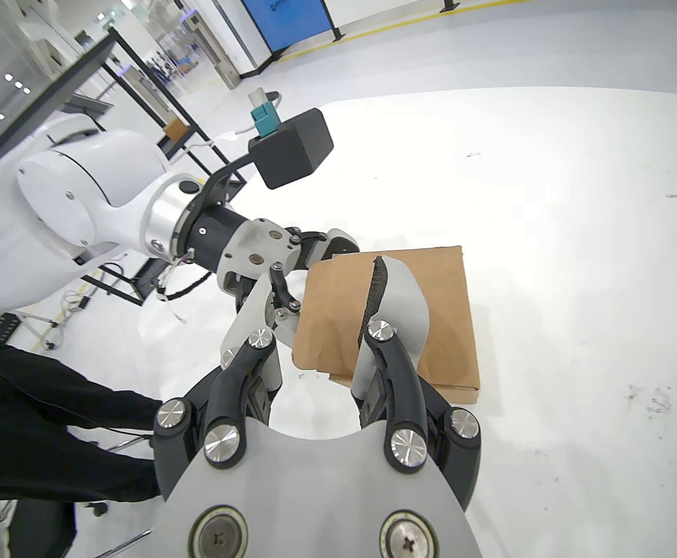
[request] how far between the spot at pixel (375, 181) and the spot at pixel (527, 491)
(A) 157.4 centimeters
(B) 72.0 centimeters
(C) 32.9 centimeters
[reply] C
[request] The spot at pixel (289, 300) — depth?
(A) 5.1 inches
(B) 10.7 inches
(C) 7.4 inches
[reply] C
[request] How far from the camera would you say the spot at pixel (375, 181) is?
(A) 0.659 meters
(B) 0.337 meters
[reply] B
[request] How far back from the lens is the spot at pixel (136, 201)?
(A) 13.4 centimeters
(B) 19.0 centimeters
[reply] B
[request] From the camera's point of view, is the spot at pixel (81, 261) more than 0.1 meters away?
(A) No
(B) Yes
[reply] B
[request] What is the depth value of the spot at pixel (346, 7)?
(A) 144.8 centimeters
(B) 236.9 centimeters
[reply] B
